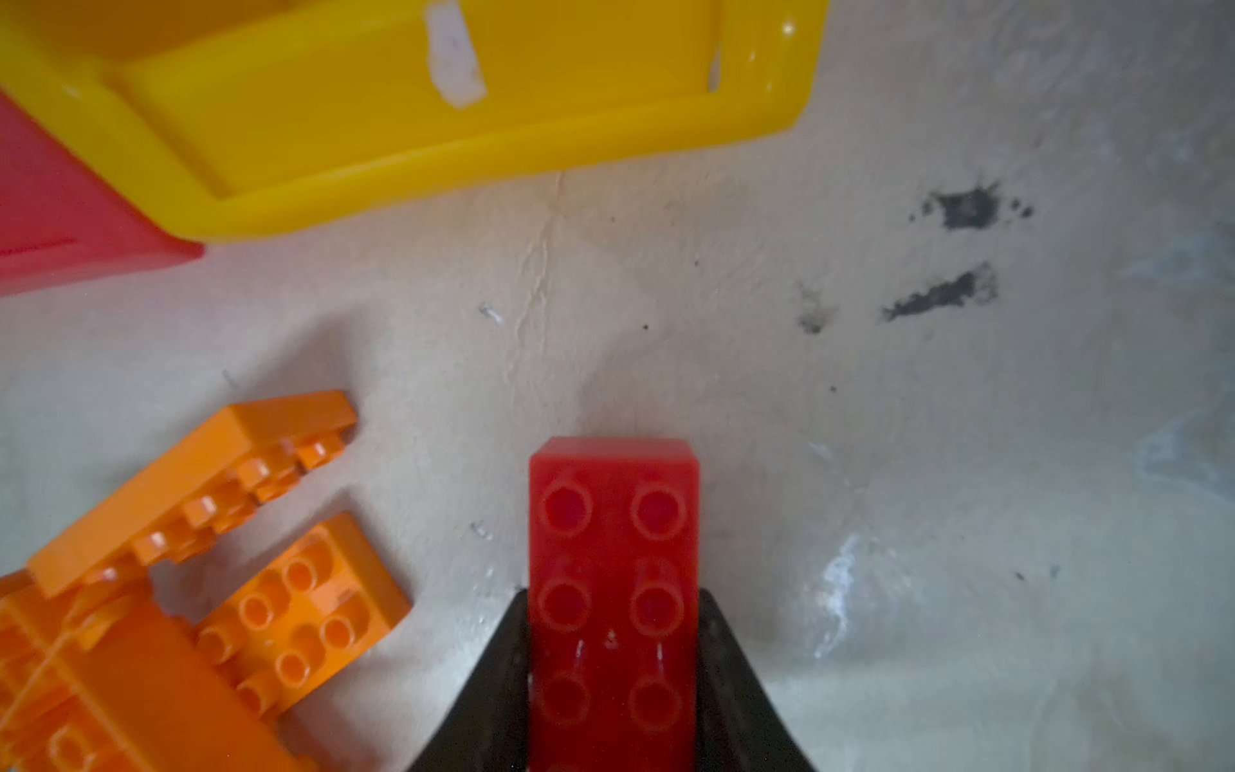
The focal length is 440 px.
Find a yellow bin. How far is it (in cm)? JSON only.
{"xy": [255, 116], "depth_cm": 7.0}
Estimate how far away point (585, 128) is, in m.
0.073
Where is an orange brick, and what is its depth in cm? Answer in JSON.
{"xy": [323, 604], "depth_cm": 11.4}
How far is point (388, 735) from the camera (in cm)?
12.3
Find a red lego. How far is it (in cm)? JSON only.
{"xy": [615, 491], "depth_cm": 7.8}
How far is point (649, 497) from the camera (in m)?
0.078
